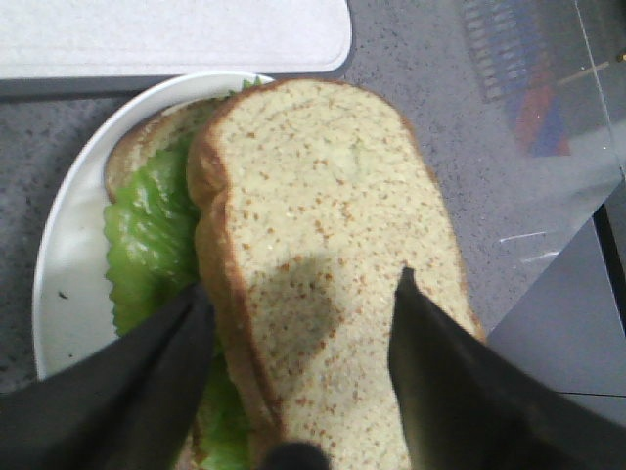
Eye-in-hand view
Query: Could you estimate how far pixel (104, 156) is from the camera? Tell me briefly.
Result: The camera sees pixel (104, 156) at a depth of 15.4 cm.
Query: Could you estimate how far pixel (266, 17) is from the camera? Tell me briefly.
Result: The camera sees pixel (266, 17) at a depth of 23.6 cm.
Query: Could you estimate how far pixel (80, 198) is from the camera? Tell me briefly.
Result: The camera sees pixel (80, 198) at a depth of 14.9 cm.
